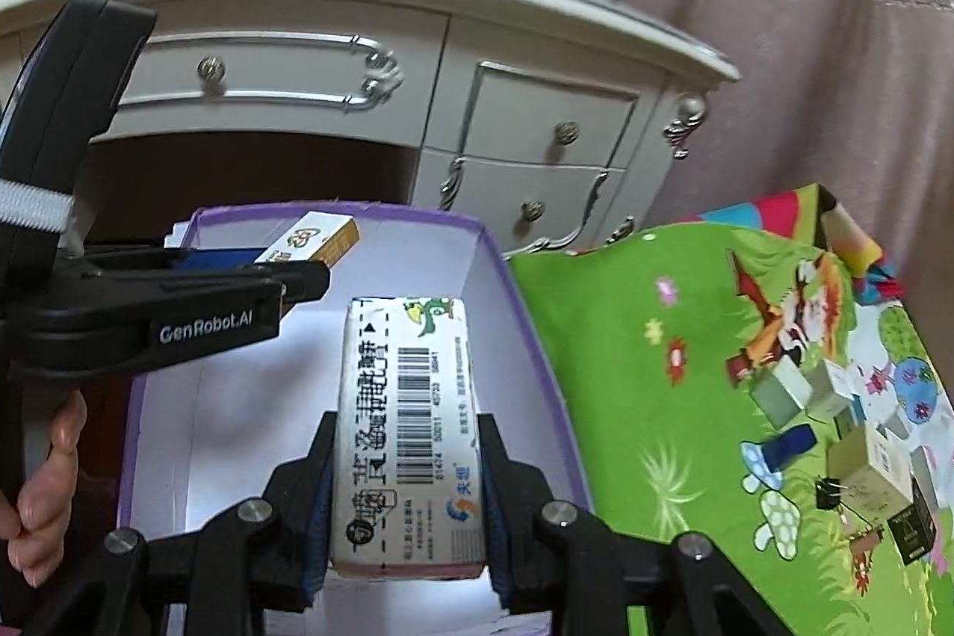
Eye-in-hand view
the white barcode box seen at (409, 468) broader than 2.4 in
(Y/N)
N.

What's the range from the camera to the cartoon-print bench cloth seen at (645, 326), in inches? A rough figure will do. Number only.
11

